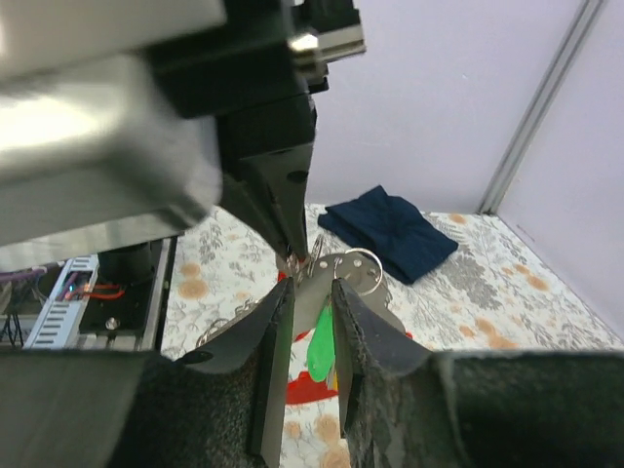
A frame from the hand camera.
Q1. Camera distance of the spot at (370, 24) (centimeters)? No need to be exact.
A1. Roughly 66 centimeters.

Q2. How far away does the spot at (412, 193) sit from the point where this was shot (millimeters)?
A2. Approximately 894 millimeters.

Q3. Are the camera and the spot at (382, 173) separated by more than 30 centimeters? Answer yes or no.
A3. Yes

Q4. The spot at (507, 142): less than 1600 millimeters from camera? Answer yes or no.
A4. Yes

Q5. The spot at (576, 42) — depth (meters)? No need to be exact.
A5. About 0.73 meters.

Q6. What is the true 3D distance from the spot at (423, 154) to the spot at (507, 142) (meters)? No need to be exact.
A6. About 0.20 meters apart.

